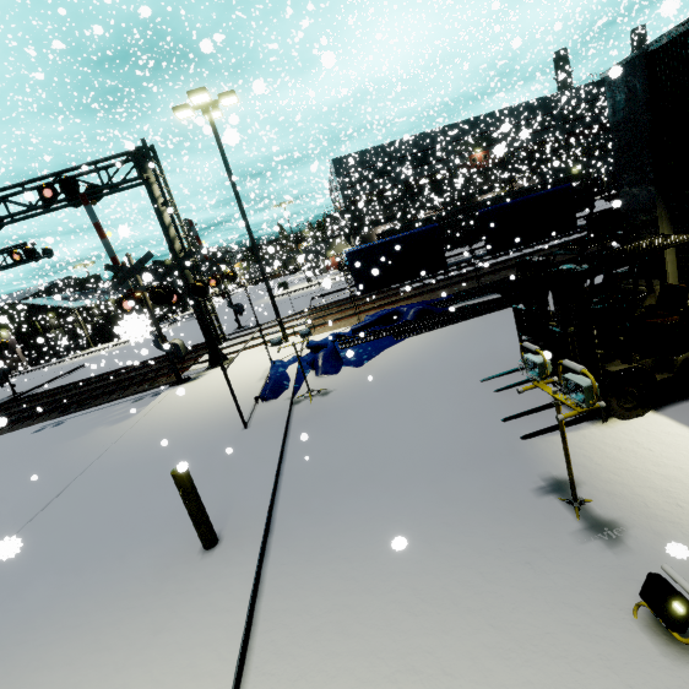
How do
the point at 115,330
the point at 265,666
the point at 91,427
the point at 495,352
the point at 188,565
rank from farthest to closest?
the point at 91,427 > the point at 495,352 > the point at 115,330 > the point at 188,565 > the point at 265,666

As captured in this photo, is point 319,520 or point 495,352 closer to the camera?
point 319,520

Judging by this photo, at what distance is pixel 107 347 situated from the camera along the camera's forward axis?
46614mm

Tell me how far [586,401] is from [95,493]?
8824 mm

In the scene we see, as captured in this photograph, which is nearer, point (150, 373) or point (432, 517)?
point (432, 517)

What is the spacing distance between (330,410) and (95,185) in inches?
543

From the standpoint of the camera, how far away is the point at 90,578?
5.46 metres

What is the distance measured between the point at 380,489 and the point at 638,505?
299cm

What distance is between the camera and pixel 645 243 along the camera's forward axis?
18.7ft

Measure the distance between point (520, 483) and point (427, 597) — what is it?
6.18 feet

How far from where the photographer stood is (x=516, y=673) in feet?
9.79

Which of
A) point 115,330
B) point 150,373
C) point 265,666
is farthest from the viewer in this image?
point 150,373

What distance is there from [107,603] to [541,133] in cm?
6744

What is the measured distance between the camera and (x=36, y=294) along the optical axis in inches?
2005

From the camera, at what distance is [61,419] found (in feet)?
55.1

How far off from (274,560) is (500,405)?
4395mm

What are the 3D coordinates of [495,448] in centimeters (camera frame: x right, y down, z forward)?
(221, 150, 571)

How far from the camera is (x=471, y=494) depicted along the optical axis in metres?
4.95

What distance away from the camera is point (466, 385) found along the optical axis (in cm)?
802

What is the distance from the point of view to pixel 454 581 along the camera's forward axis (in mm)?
3864

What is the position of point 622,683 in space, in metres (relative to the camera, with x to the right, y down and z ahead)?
(1.92, 2.34, 2.74)

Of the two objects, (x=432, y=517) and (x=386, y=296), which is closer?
(x=432, y=517)

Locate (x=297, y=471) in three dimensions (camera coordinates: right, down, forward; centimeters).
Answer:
(-80, 216, 677)
